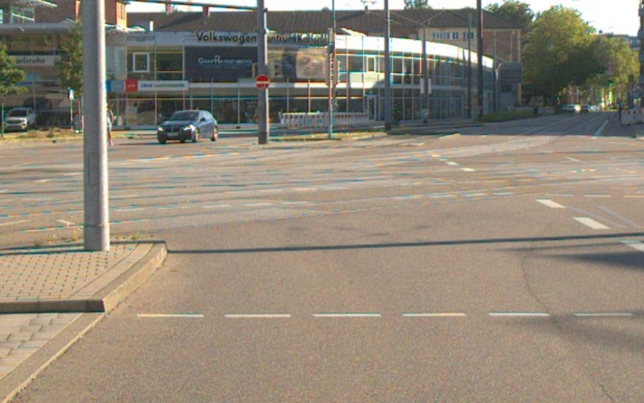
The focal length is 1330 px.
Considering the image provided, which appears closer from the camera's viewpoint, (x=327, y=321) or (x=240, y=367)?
(x=240, y=367)

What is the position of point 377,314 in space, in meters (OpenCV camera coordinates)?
(0.43, 0.84, 10.52)

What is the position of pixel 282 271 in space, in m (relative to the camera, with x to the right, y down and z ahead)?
(-0.39, 0.65, 13.23)

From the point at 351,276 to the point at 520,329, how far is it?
318cm

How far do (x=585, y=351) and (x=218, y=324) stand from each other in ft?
8.74

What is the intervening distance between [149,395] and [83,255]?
6.10m

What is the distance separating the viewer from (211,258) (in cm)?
1408

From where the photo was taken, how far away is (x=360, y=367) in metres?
8.21

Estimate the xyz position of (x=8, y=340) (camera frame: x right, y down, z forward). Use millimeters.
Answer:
(-2112, 889, 9095)

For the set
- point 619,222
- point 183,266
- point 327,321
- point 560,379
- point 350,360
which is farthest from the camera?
point 619,222

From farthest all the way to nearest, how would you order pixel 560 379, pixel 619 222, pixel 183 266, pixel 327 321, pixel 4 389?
1. pixel 619 222
2. pixel 183 266
3. pixel 327 321
4. pixel 560 379
5. pixel 4 389

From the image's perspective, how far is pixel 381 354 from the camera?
28.7 ft

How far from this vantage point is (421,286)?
40.2 ft

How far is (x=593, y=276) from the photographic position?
13103 millimetres

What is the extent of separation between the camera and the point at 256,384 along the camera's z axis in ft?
25.3

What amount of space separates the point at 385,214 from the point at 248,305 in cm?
867

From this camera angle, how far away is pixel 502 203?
21361 mm

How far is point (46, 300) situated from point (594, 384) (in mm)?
4404

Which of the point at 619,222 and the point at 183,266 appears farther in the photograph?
the point at 619,222

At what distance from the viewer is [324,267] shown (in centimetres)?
1355

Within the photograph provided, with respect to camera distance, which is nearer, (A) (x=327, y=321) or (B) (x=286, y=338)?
(B) (x=286, y=338)

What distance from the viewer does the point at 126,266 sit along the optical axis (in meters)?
12.5

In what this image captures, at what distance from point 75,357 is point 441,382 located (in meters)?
2.34
